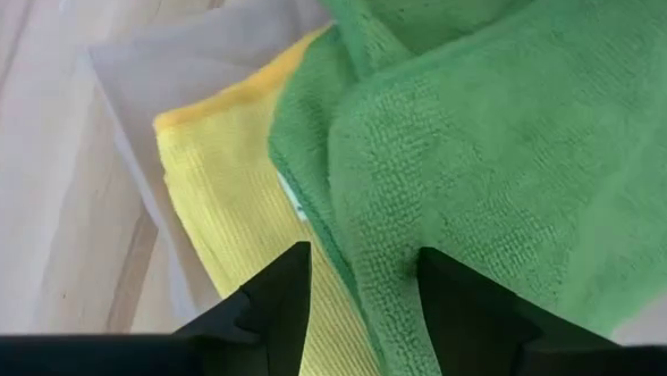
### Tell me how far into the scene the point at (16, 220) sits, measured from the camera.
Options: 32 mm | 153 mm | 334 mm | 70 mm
153 mm

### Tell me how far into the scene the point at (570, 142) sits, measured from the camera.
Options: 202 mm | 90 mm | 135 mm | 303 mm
135 mm

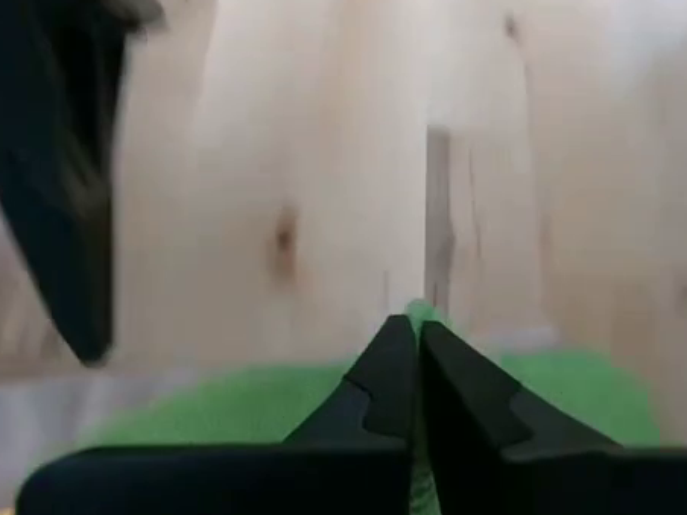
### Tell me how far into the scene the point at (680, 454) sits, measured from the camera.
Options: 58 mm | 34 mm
34 mm

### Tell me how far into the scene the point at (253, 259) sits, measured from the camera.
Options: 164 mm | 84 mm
164 mm

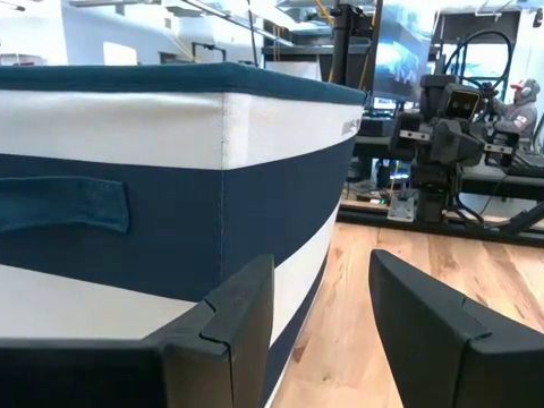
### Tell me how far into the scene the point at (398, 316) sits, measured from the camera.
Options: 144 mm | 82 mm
82 mm

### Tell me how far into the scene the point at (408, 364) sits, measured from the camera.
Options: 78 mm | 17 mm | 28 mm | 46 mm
78 mm

